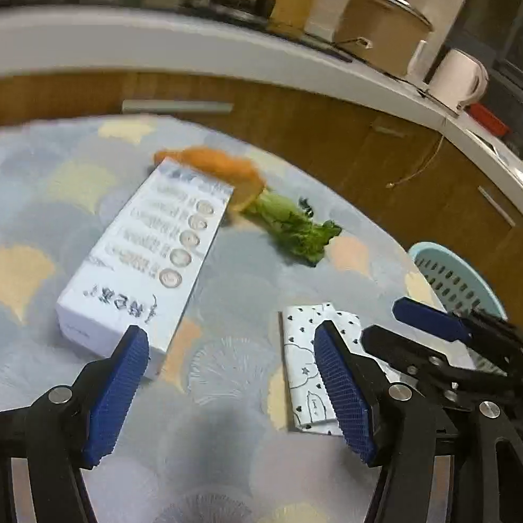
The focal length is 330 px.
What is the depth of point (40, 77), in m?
0.24
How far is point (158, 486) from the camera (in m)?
0.12
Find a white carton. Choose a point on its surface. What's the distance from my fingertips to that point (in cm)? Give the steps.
Where the fingertips would meet: at (233, 333), depth ≈ 13.1 cm
White carton: at (138, 263), depth ≈ 15.1 cm
Ahead = object depth − fingertip depth = 15.1 − 13.1 = 2.0 cm
Right of the fingertips ≈ -4.5 cm
Down from the fingertips ≈ -2.8 cm
Distance = √(ahead² + right² + down²) = √(2.0² + (-4.5)² + (-2.8)²) = 5.7 cm
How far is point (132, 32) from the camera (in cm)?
24.6
